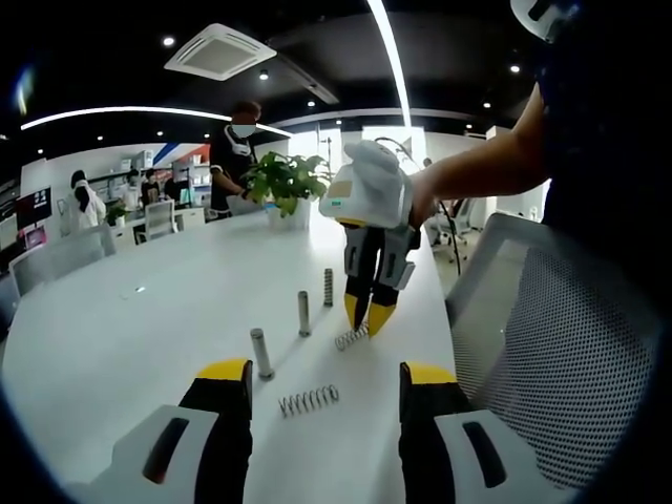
### Distance from camera to the plant at 284,177 minus distance to point 251,427: what is it? Answer in centimeters.
64.4 cm

### Distance from camera to point 167,326 minus distance to point 362,432: what is it? Answer in centimeters.
11.9 cm

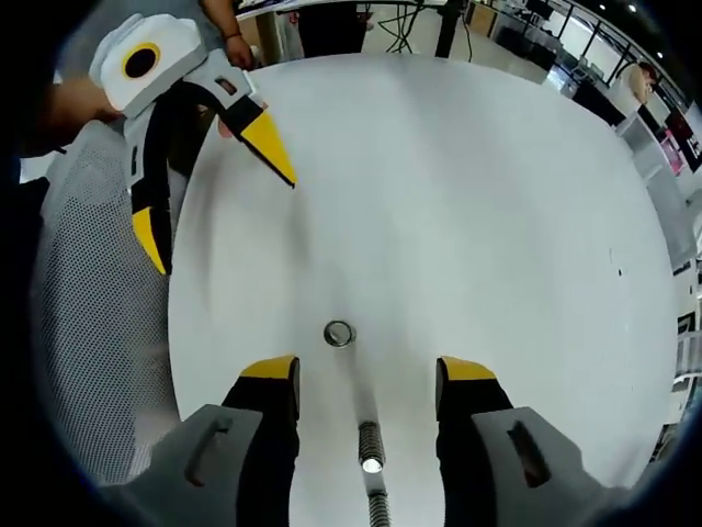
### Distance from camera to point 522,163 minus distance to point 312,206: what is it? Answer in centimeters.
3.2 cm

### Distance from camera to point 497,181 minus distance to point 233,287: what is it? Answer in centimeters.
4.3 cm

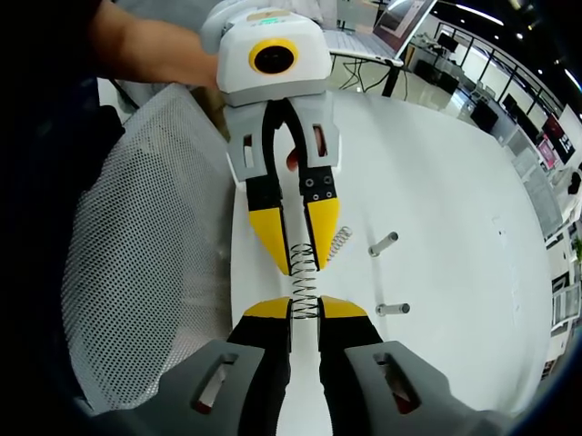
### Distance from camera to point 428,132 minus distance to point 456,194: what is it? Answer in centimeters.
10.9 cm

### Distance from camera to the loose spring at 339,240 minus distance to point 319,223: what is it? Answer in centimeters.
13.4 cm

